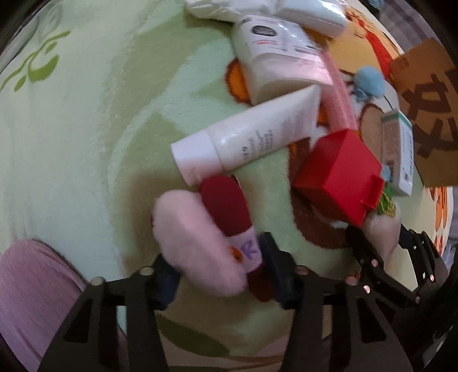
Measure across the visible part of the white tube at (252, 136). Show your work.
True span ≈ 3.1 cm
Edge pixels: (241, 111), (261, 157)
Span in pixels = √((261 − 241)² + (157 − 111)²) = 50 px
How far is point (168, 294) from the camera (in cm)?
7.6
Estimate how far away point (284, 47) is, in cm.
9.4
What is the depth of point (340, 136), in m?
0.095
